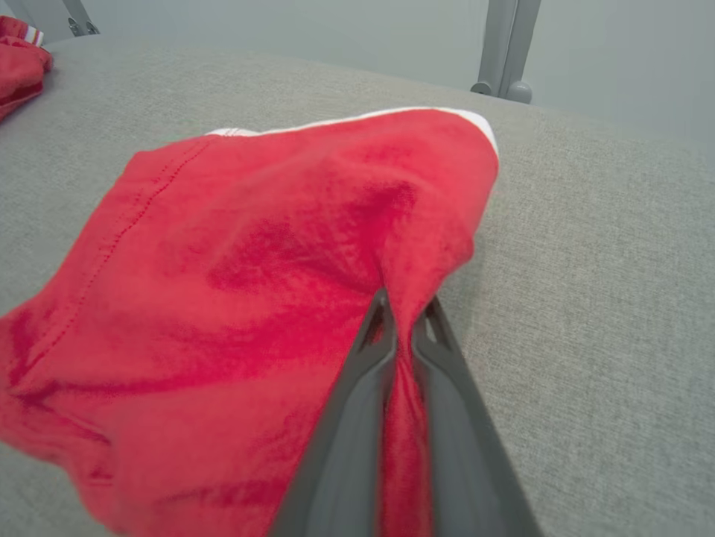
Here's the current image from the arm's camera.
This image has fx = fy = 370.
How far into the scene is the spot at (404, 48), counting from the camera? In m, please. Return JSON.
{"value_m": 0.605}
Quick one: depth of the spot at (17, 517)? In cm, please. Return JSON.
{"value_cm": 14.6}
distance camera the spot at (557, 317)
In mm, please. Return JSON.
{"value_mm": 166}
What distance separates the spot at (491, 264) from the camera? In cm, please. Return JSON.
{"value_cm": 18.7}
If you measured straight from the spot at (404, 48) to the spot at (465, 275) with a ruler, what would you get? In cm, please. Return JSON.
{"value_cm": 56.3}
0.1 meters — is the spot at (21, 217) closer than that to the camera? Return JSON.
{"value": false}
